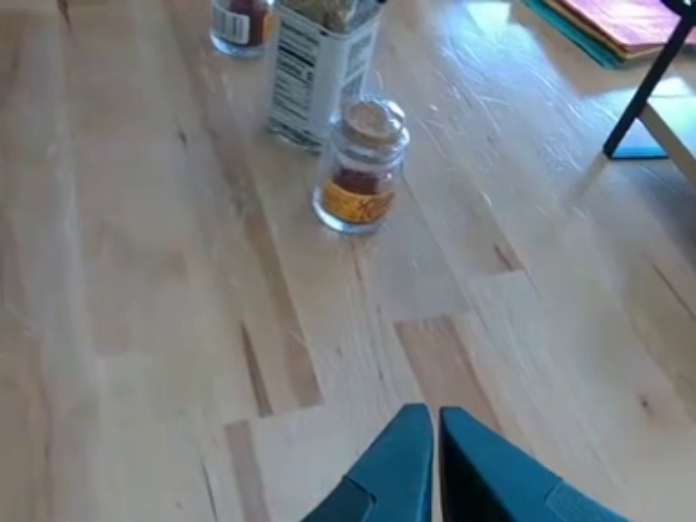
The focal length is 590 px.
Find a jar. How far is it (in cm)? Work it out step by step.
Position in the image: (359, 171)
Endpoints: (341, 231), (384, 98)
Apparent size = √((384 - 341)² + (231 - 98)²) = 140 px
Real size ≈ 6.8 cm
Depth = focal length · real size / apparent size = 590 · 6.8 / 140 = 28.7 cm
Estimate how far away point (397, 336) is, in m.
0.280
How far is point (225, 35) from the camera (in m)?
0.368
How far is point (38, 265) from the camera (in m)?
0.258
